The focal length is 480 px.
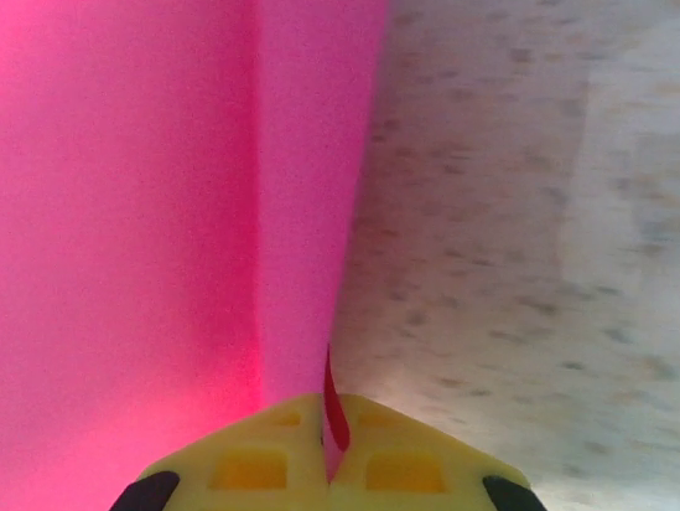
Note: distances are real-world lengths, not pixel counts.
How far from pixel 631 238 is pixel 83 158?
170 mm

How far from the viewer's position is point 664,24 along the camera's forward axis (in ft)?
0.268

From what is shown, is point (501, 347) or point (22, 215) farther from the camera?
point (22, 215)

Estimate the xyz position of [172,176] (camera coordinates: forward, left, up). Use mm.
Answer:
(149, 52, 25)

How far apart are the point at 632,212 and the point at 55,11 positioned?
0.642 feet

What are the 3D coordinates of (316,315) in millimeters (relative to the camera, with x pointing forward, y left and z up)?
(130, 6, -16)

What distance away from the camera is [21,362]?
0.214m

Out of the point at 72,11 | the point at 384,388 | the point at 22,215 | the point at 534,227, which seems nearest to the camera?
the point at 534,227

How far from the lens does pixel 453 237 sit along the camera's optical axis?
10.7cm

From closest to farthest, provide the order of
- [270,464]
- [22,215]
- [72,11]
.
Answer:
[270,464] < [72,11] < [22,215]

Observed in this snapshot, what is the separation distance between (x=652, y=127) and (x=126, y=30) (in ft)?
0.488

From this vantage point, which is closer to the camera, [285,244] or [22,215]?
[285,244]

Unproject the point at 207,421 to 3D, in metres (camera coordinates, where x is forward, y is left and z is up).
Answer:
(0.155, 0.043, -0.053)

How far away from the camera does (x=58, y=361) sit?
0.647 ft

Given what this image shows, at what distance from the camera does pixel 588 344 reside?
0.094 meters

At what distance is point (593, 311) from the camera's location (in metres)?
0.093

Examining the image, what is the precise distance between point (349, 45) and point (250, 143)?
1.50 inches

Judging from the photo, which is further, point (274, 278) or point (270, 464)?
point (274, 278)

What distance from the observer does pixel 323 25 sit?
117 millimetres

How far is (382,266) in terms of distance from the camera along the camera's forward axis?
118 mm

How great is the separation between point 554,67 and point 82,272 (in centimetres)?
17.0

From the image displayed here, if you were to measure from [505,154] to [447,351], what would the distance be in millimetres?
45

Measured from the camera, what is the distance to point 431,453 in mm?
71
